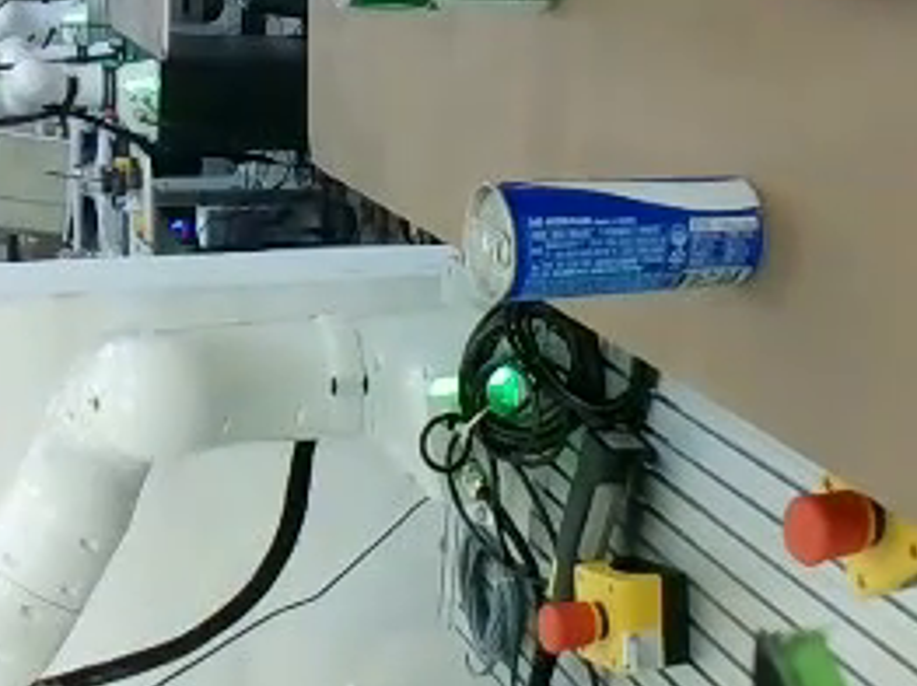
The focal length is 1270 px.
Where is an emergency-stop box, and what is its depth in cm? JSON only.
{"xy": [841, 533], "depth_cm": 60.2}
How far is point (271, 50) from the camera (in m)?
2.903
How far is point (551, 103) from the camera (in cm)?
76.9
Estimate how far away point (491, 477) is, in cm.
108.3
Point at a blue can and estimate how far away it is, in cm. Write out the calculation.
Pixel: (614, 243)
Edges: (463, 243), (764, 237)
Size in the image = √((764 − 463)² + (243 − 237)²) = 301 px
Real size ≈ 13.9 cm
Distance = focal length × real size ÷ size in the image = 1270 × 13.9 ÷ 301 = 58.6 cm
